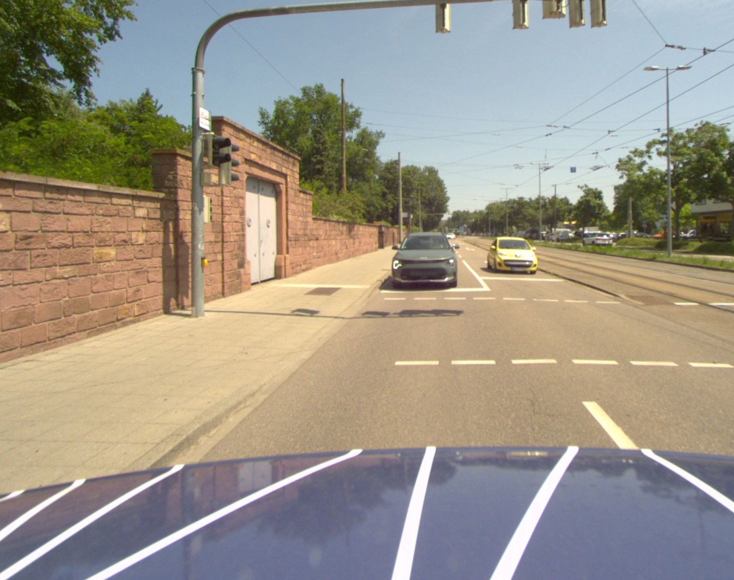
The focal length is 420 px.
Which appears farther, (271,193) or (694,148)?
(694,148)

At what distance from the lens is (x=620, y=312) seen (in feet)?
26.4

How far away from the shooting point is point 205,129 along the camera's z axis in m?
7.51

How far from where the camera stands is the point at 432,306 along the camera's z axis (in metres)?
9.37

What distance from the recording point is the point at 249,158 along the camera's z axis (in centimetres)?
1068

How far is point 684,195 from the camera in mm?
32565

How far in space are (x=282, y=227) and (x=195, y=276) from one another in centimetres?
579

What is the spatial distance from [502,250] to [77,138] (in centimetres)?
1427

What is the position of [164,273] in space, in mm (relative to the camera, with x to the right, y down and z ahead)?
(-3449, -349, 8042)

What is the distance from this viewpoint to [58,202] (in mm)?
5952

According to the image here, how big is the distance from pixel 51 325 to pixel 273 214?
7545 mm

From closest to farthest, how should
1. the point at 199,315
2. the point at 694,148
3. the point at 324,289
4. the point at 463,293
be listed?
the point at 199,315 → the point at 463,293 → the point at 324,289 → the point at 694,148

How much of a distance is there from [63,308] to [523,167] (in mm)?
23300

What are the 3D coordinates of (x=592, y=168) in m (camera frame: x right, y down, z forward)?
(13.90, -7.38, 23.27)

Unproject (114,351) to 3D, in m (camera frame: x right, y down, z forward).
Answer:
(-3.35, 0.78, 6.51)

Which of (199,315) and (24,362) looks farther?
(199,315)

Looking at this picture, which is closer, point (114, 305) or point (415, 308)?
point (114, 305)

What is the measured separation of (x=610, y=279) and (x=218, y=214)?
12.5 meters

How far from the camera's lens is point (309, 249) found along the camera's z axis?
1548cm

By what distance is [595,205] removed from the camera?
57.1 meters

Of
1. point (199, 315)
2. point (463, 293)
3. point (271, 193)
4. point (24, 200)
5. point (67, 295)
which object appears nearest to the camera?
point (24, 200)

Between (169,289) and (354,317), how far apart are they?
11.0ft

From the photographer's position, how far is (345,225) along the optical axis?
20.8m
